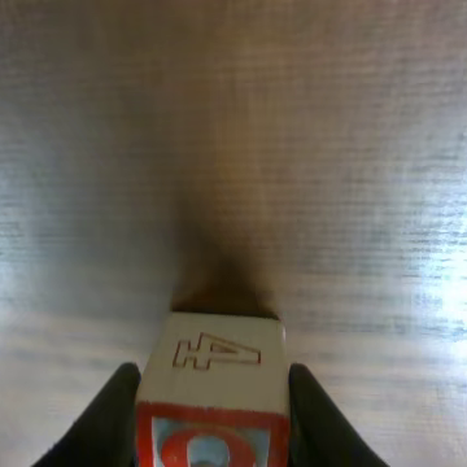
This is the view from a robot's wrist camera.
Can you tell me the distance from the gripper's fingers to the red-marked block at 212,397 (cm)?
About 2.1 cm from the red-marked block at 212,397.

